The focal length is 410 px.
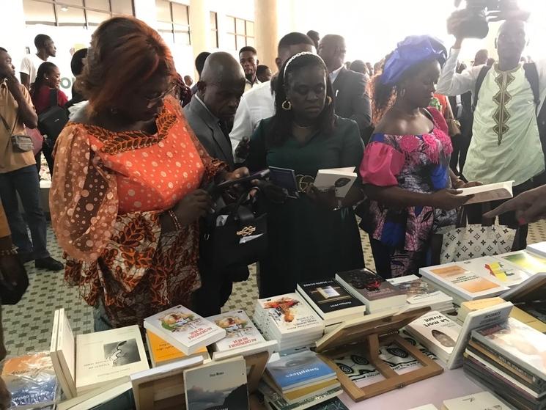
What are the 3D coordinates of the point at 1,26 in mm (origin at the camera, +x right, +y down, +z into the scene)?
(-3964, -2607, 6004)

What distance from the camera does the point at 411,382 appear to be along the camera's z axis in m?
1.10

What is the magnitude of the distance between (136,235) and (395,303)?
831 mm

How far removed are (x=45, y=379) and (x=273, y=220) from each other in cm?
100

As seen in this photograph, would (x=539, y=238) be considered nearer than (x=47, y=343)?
No

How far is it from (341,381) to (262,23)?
30.7 ft

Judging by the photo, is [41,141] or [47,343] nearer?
[47,343]

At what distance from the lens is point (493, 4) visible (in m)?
1.98

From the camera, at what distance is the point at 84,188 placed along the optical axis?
1.20 metres

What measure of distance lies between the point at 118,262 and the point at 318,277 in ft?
2.83

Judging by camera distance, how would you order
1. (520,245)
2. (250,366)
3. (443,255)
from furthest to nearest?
(520,245)
(443,255)
(250,366)

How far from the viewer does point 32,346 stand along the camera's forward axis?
2398mm

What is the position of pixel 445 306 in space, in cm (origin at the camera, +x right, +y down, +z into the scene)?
(59, 35, 141)

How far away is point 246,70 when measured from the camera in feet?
14.8

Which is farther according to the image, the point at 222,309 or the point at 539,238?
the point at 539,238

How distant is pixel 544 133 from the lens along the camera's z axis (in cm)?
263

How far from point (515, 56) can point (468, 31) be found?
0.86m

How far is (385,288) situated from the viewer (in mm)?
1335

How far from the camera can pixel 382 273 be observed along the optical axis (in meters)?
1.98

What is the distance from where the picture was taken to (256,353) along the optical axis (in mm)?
994

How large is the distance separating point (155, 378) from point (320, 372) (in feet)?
1.37

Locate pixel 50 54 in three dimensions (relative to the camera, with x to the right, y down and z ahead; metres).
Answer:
(-2.44, -1.65, 4.52)

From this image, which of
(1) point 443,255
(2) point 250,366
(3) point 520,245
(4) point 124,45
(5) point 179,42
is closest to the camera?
(2) point 250,366
